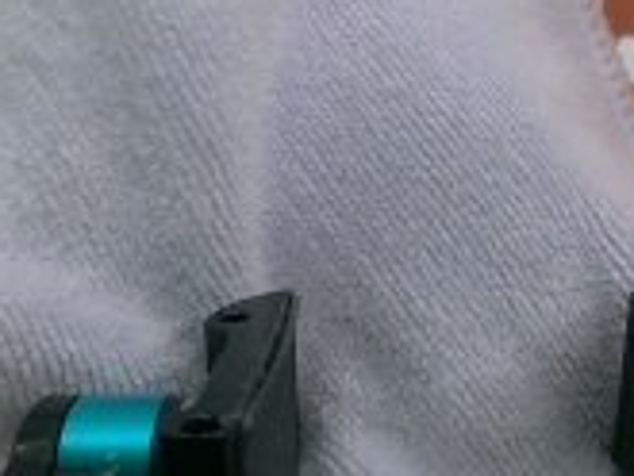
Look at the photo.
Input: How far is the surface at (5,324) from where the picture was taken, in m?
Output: About 0.098 m
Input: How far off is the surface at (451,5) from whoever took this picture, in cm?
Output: About 14.0 cm
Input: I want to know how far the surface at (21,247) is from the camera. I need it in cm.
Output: About 10.9 cm
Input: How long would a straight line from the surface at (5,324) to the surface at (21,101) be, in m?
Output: About 0.038 m
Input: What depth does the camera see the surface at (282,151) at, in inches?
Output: About 4.9 in
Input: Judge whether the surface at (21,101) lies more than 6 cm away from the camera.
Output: Yes
